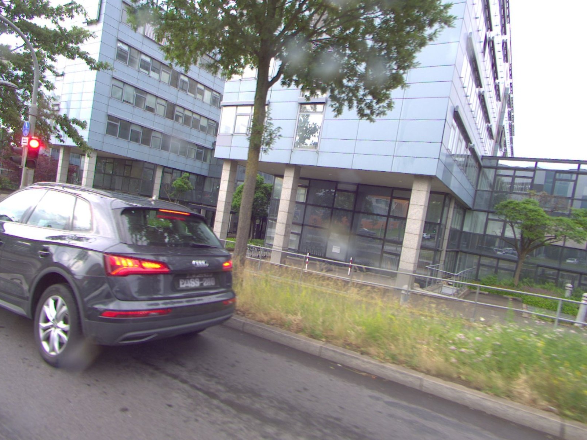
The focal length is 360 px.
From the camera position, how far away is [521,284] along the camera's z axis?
2302 cm

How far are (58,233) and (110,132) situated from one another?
4163 cm

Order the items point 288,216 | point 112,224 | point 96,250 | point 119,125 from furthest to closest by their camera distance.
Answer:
point 119,125 → point 288,216 → point 112,224 → point 96,250

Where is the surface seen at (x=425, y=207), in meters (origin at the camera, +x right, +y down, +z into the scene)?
(6.19, -0.57, 17.30)

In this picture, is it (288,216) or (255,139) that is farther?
(288,216)

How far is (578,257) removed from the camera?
85.1 ft

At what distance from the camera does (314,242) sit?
26687 mm

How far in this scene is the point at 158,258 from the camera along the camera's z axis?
3217mm

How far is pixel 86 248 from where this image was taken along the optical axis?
3109mm

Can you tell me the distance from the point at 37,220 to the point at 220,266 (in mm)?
2130

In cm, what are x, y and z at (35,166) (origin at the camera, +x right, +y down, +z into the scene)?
(-726, -146, 1001)

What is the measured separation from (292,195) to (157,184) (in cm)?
2373

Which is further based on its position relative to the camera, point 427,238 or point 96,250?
point 427,238

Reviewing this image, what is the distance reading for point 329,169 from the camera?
20.4 metres

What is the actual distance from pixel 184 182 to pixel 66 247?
35.6m

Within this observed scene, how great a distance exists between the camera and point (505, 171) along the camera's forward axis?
28.7 m

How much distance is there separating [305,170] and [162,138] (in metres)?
22.7

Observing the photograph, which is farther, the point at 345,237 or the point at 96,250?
the point at 345,237

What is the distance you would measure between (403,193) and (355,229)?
4.58 m

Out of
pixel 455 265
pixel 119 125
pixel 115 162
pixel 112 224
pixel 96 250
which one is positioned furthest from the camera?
pixel 115 162

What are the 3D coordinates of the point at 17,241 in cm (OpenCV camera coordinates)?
(-284, 21, 363)

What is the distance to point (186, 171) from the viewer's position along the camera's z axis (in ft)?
139

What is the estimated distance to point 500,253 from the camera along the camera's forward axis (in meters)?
28.4
